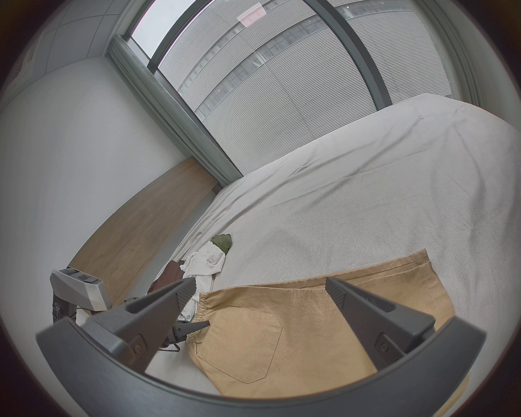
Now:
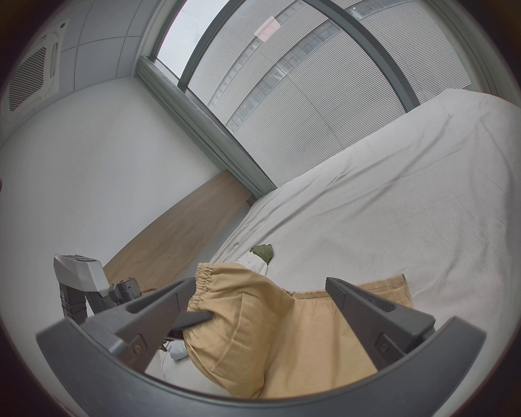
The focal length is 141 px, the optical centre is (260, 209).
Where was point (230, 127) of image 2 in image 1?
[202, 111]
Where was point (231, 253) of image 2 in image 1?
[194, 243]
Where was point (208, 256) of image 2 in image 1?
[172, 247]
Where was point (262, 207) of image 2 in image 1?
[227, 195]
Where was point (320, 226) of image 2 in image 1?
[276, 216]
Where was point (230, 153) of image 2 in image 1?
[196, 139]
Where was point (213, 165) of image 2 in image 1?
[178, 151]
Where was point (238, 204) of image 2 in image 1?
[204, 192]
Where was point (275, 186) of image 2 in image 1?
[241, 175]
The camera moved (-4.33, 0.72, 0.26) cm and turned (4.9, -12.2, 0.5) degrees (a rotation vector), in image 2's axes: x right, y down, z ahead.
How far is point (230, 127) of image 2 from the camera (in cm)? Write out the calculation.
Match in image 1: (202, 111)
Lens distortion: too large to triangulate
Depth ≈ 127.8 cm
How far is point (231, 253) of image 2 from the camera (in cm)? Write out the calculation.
Match in image 1: (194, 243)
Lens distortion: small
Corrected for the turn = (194, 243) rotated by (-4.9, 12.2, -0.5) degrees = (227, 254)
Parallax in x = 227 - 231 = -4 px, too small to triangulate
Depth ≈ 78.2 cm
